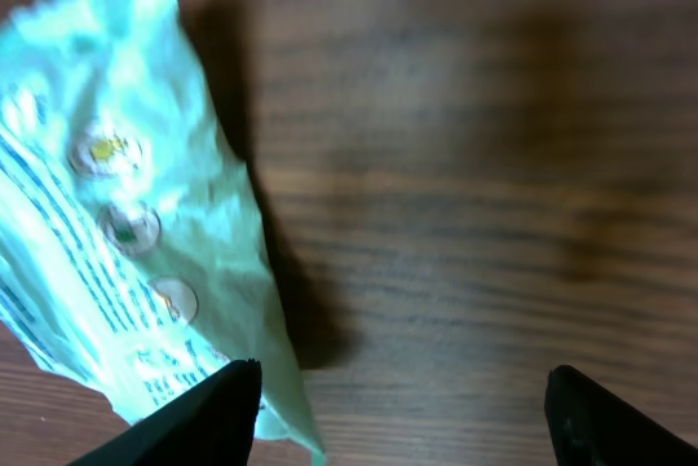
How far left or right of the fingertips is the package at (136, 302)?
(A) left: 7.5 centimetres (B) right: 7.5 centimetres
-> A
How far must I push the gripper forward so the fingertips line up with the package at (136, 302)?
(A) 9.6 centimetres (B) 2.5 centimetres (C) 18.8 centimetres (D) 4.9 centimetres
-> B
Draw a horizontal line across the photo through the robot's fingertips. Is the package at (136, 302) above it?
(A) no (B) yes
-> B
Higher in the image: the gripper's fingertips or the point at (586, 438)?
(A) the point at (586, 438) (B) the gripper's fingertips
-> B
